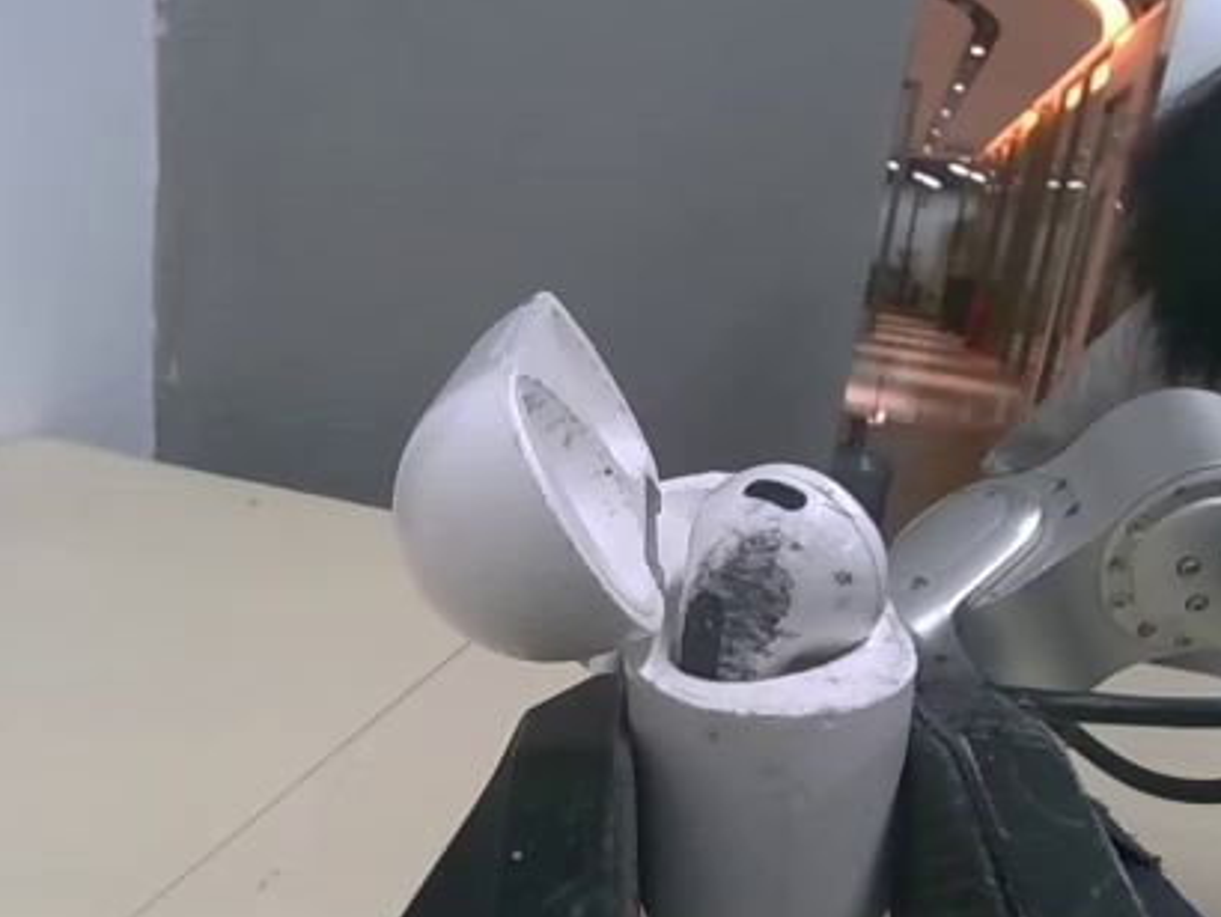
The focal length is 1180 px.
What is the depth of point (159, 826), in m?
0.364
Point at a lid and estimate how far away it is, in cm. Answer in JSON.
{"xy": [525, 477], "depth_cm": 7.2}
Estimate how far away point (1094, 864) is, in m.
0.066
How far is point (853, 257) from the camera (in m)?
0.828
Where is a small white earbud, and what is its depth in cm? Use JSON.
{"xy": [784, 582], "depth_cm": 7.7}
